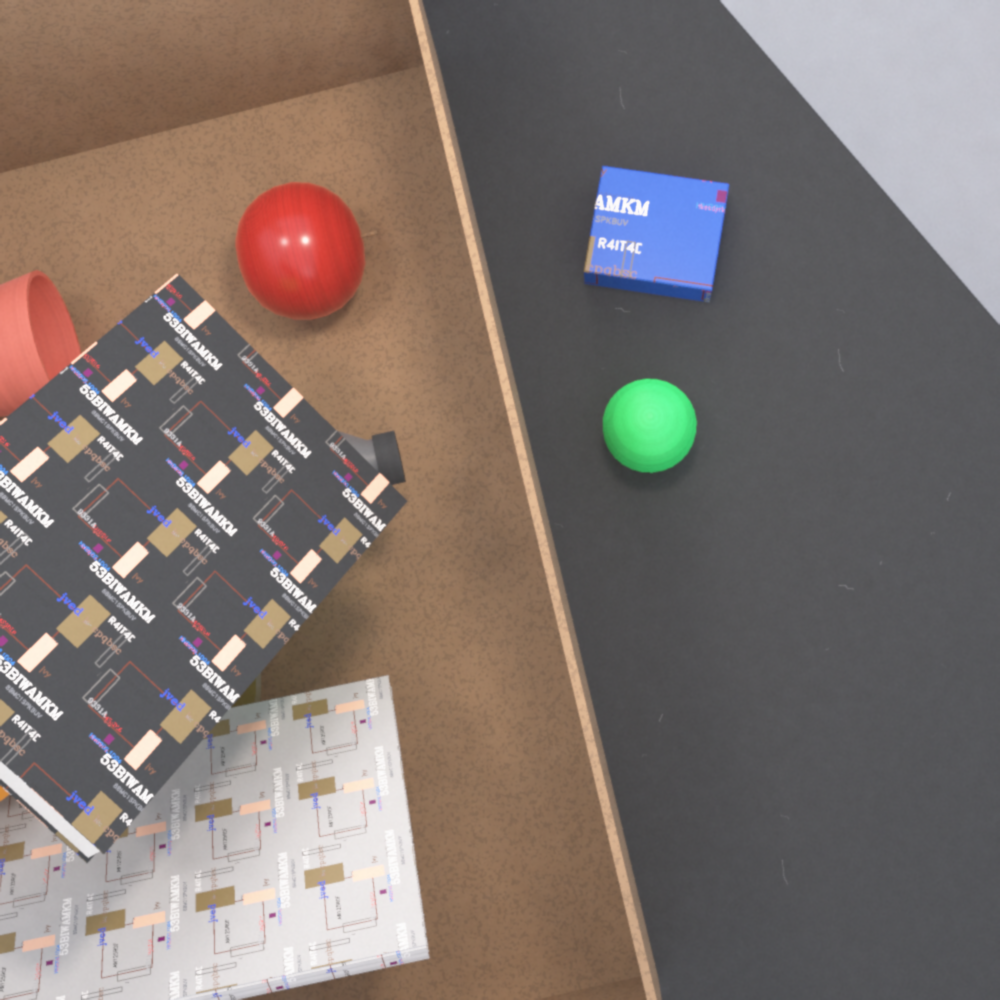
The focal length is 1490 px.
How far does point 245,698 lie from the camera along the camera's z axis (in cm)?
87.4

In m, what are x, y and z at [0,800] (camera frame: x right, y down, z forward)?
(-0.257, 0.155, 0.765)

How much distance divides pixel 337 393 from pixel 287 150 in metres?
0.17

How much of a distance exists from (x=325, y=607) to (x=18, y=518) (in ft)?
0.91

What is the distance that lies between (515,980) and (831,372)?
41.8cm

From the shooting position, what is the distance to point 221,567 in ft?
2.38

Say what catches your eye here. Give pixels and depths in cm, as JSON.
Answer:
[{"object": "box", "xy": [655, 233], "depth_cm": 92.3}, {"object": "ball", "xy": [649, 425], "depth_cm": 87.5}]

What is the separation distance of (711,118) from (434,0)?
0.20 m

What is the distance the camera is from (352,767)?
76.8cm

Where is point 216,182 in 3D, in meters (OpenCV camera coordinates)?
(-0.186, -0.209, 0.977)

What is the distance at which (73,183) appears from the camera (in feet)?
3.23

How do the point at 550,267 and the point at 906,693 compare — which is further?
the point at 550,267

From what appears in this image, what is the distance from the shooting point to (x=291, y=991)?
0.90 metres

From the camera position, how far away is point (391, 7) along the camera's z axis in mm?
895

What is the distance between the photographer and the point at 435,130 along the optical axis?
970mm

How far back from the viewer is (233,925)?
70.6 cm

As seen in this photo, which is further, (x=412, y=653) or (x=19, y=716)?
(x=412, y=653)

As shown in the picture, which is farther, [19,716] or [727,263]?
[727,263]
